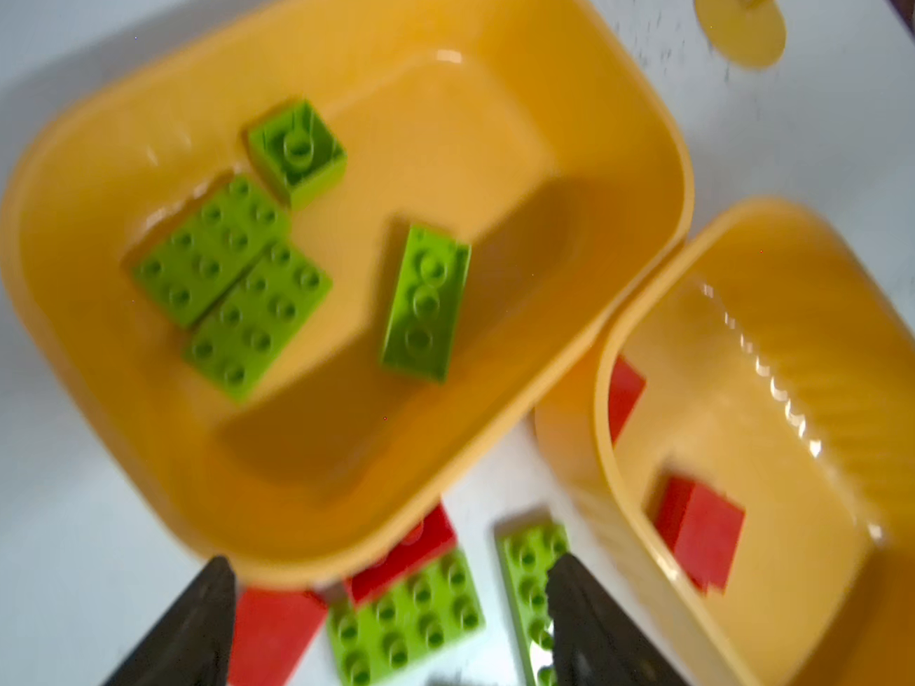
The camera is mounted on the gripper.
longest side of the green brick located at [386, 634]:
6 cm.
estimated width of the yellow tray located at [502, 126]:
16 cm.
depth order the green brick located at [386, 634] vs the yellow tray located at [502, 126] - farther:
The yellow tray.
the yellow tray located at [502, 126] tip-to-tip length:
24 cm.
